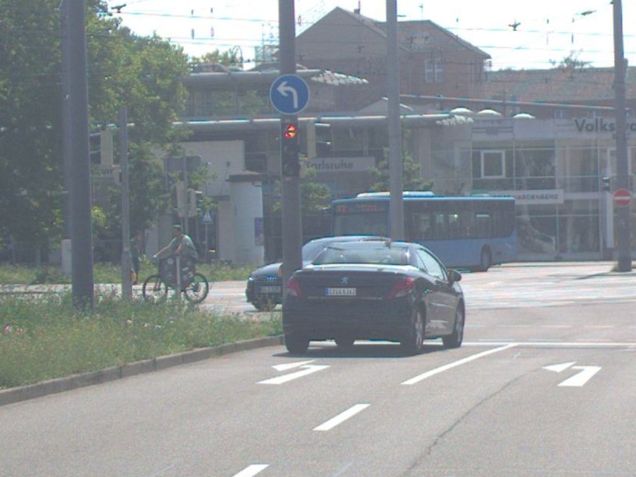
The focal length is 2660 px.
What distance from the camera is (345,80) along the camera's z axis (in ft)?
131

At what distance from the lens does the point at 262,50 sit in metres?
39.9

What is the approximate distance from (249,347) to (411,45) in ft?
50.9

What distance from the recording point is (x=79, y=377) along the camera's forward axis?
24613 mm

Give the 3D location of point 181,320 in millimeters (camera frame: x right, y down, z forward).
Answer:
(-1617, 963, 31481)

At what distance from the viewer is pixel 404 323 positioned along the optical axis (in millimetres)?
32322

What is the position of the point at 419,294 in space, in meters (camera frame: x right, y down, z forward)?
(1.24, 0.67, 32.35)

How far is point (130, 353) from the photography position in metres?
26.6

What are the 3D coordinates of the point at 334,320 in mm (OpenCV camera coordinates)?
(201, 991, 32416)

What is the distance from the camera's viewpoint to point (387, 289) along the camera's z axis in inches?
1263

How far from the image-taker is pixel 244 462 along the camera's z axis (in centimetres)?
1740

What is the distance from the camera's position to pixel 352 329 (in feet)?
106

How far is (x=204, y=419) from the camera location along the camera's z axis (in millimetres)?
21188
